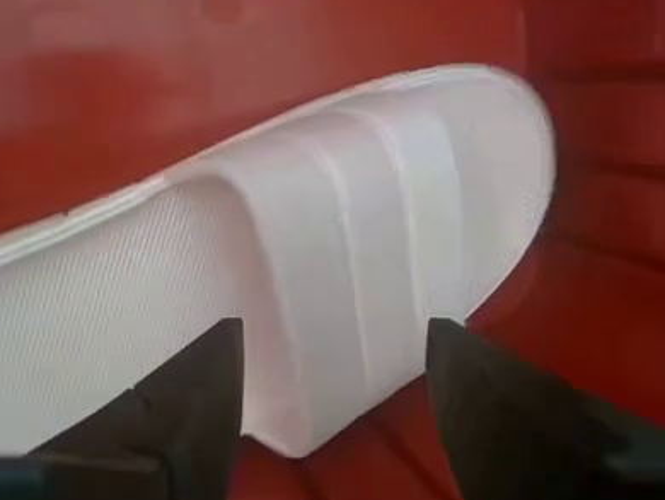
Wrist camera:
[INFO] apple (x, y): No apple visible
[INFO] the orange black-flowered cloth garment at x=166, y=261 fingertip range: No orange black-flowered cloth garment in this image
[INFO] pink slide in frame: Y
